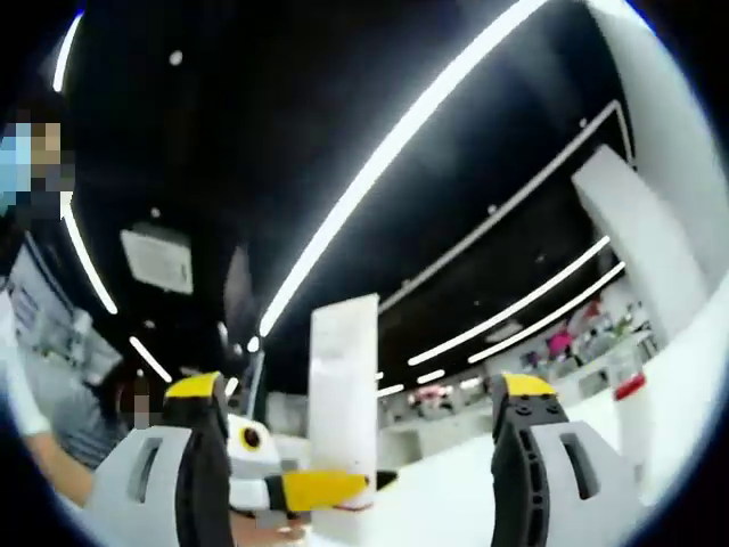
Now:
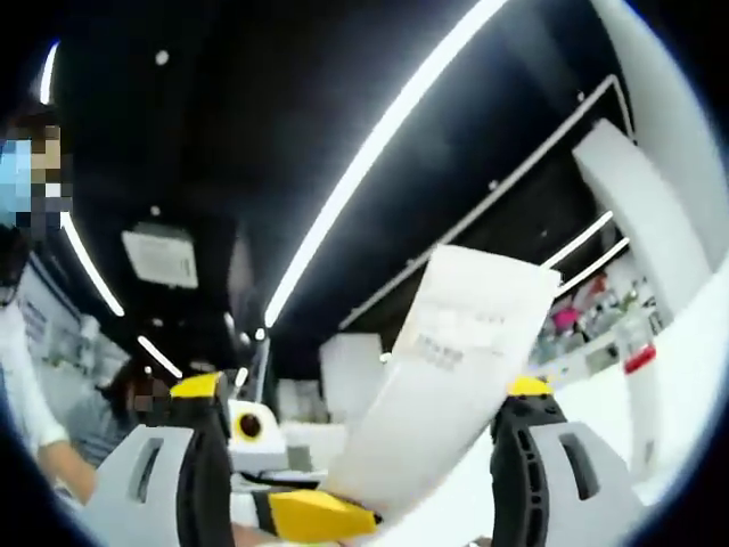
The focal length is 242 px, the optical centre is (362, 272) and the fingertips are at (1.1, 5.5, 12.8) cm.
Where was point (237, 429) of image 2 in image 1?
[240, 437]
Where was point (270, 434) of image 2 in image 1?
[267, 446]
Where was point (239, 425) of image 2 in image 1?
[242, 435]
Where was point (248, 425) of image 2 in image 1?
[251, 437]
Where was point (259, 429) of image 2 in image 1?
[258, 440]
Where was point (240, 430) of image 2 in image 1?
[243, 439]
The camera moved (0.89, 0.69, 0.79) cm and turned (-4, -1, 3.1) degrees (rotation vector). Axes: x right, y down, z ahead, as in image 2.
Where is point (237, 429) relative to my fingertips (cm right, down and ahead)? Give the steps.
Match in image 1: (240, 437)
Lens distortion: large, but it has little effect on this depth
Corrected for the turn = (240, 437) rotated by (4, 1, -3.1) degrees = (259, 418)
Disparity in x = 259 - 237 = 22 px
Pixels from centre = 259 - 362 = -103 px
Depth = (focal length * move right - pixels from centre * move ahead) / disparity = (242 * 0.89 - (-103) * 0.79) / 22 = (215.38 - (-81.37)) / 22 = 296.75 / 22 = 13.5 cm
Right of the camera ~ -9.3 cm
Down from the camera ~ 11.7 cm
Offset = (right, down, depth) - fingertips = (-9.3, 11.7, 13.5) - (1.1, 5.5, 12.8) = (-10.4, 6.2, 0.7) cm
Would the fingertips close on that exact spot? no
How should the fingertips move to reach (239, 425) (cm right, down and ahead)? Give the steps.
Match in image 1: (242, 435)
Lens distortion: large, but it has little effect on this depth
Corrected for the turn = (242, 435) rotated by (4, 1, -3.1) degrees = (260, 416)
Disparity in x = 260 - 239 = 21 px
Pixels from centre = 260 - 362 = -102 px
Depth = (focal length * move right - pixels from centre * move ahead) / disparity = (242 * 0.89 - (-102) * 0.79) / 21 = (215.38 - (-80.58)) / 21 = 295.96 / 21 = 14.1 cm
Right of the camera ~ -9.4 cm
Down from the camera ~ 11.8 cm
Offset = (right, down, depth) - fingertips = (-9.4, 11.8, 14.1) - (1.1, 5.5, 12.8) = (-10.5, 6.3, 1.3) cm
Would the fingertips close on that exact spot? no
